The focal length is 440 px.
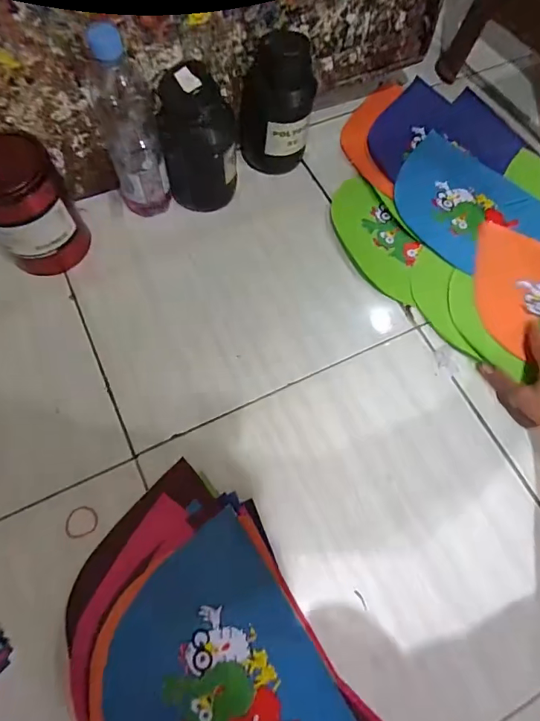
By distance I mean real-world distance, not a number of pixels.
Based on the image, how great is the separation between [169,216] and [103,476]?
37.5 cm

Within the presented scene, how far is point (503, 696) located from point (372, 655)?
0.437 ft

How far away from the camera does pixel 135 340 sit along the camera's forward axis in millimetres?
575

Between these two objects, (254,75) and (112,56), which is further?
(254,75)

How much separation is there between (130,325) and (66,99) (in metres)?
0.277

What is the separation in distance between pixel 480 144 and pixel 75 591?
86.1 cm

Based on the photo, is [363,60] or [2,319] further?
[363,60]

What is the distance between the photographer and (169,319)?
1.922ft

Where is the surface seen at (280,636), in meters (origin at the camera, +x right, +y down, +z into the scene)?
(0.011, 0.277, 0.439)

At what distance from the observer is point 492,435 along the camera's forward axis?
0.541 meters

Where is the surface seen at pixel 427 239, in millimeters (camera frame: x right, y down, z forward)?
(236, -182, 657)

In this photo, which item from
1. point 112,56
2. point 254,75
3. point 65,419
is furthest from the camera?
point 254,75

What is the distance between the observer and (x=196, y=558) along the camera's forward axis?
0.464 metres

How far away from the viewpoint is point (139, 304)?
1.939ft

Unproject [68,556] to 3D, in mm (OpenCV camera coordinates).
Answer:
(-217, 211, 470)

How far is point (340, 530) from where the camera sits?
0.488 m

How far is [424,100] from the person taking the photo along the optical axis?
766mm

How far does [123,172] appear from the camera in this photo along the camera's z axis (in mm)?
593

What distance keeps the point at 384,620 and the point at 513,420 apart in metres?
0.284

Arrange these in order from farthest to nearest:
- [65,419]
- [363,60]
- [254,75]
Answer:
1. [363,60]
2. [254,75]
3. [65,419]

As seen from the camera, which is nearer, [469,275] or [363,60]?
[469,275]

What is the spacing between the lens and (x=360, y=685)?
43.8 cm

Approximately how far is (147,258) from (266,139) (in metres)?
0.240
